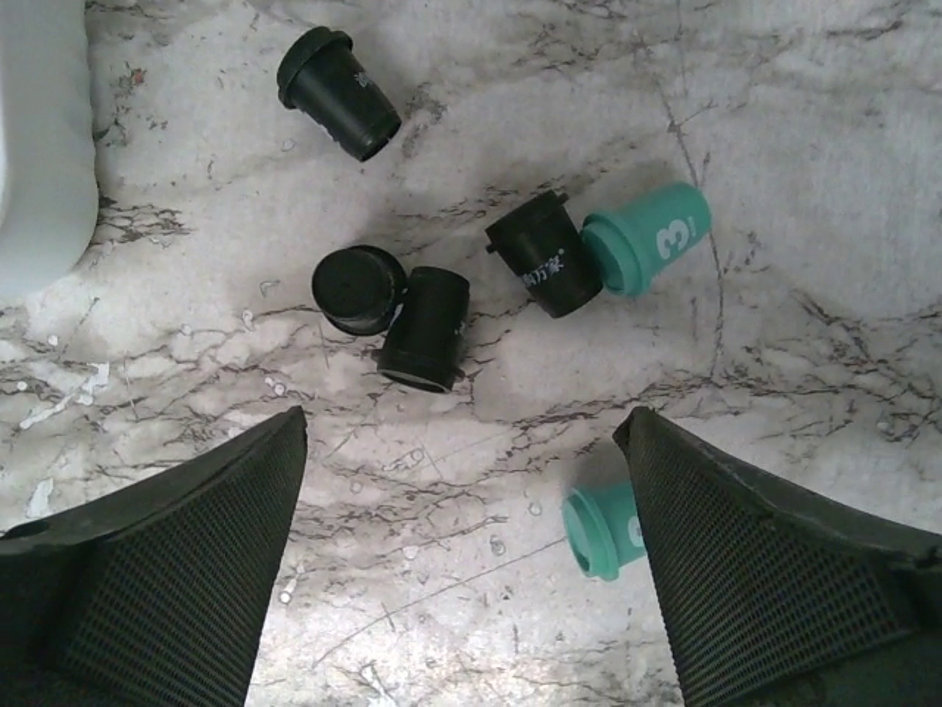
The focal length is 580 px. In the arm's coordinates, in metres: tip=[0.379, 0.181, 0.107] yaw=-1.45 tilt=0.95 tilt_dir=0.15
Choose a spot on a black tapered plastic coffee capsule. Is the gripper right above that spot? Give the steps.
Black tapered plastic coffee capsule: at (321, 80)
Going straight down, the gripper lands at: (471, 416)
Offset right in the image: about -0.053 m
Offset up in the image: about 0.125 m
Image right, in the arm's axes = (cos(yaw), sin(yaw)) = (cos(-1.45), sin(-1.45)) = (0.121, -0.993)
Image up, in the arm's axes = (-sin(yaw), cos(yaw)) = (0.993, 0.121)
Move = offset right * image right + offset up * image up = -0.053 * (0.121, -0.993) + 0.125 * (0.993, 0.121) = (0.118, 0.068) m
Goal = tip + move = (0.379, 0.181) + (0.118, 0.068) = (0.497, 0.249) m
Distance to move = sqrt(0.118^2 + 0.068^2) = 0.136 m
Lined up (within 0.02 m)? 0.136 >= 0.02, so no
